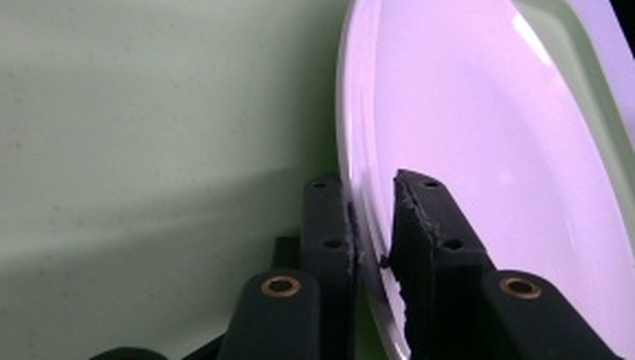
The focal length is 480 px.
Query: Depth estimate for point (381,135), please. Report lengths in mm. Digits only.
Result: 139
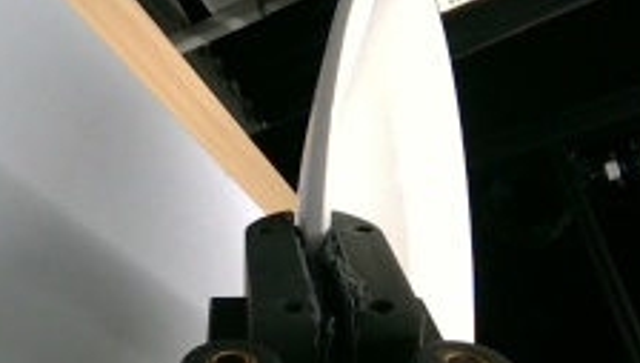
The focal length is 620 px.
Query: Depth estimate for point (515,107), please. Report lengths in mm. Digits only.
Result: 1695
